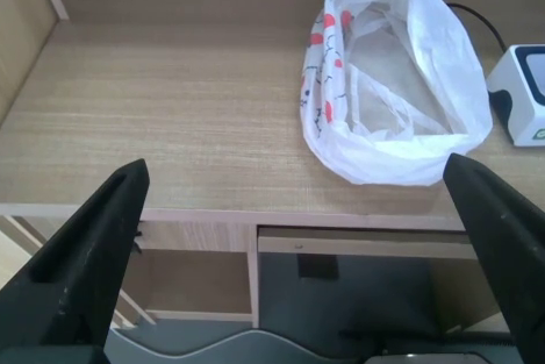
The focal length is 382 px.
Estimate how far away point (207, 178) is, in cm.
42.1
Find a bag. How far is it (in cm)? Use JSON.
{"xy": [392, 86], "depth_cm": 50.1}
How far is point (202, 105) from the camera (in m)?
0.48
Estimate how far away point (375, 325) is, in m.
1.02
